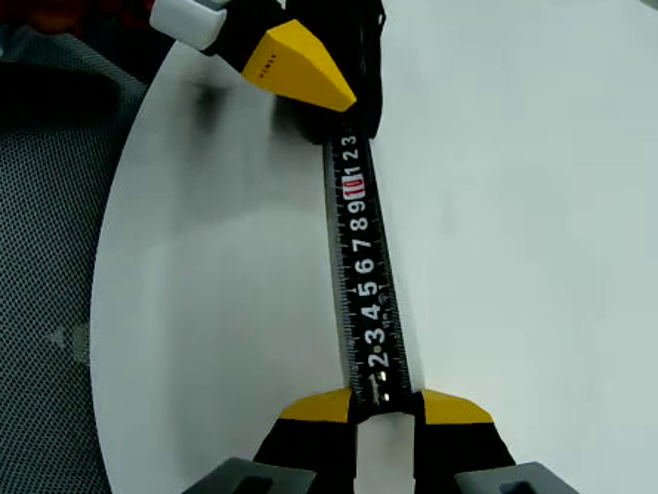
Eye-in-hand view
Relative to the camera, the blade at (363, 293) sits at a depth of 120 mm.
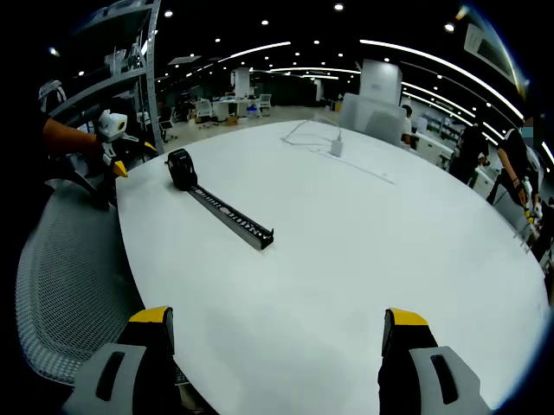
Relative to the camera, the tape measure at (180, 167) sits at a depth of 339 mm.
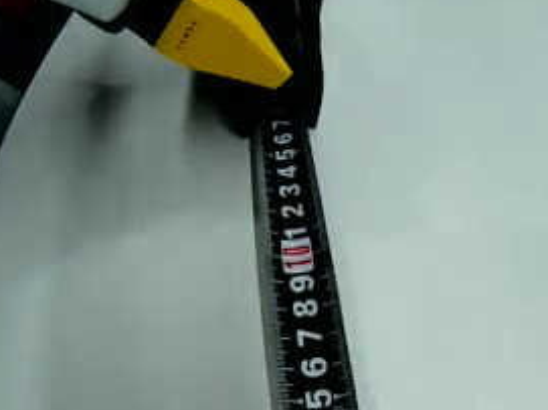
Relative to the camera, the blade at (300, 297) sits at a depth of 125 mm.
